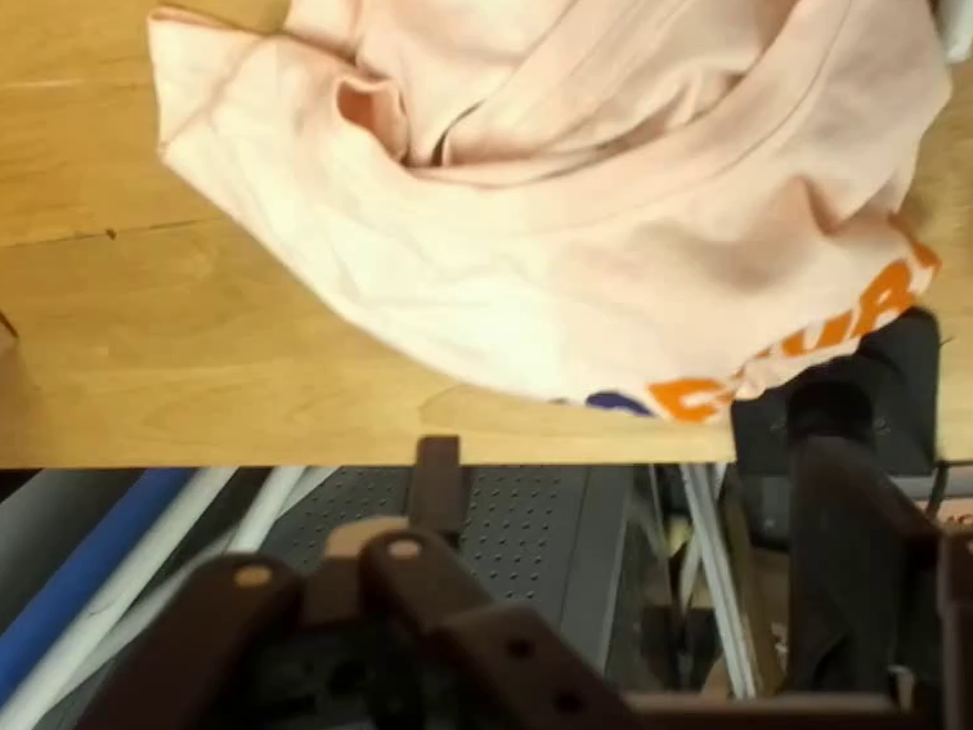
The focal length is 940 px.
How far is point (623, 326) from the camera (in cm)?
29.9
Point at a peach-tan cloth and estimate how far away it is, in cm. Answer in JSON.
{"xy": [557, 139], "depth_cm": 27.6}
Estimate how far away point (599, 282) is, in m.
0.291
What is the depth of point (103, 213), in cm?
41.9
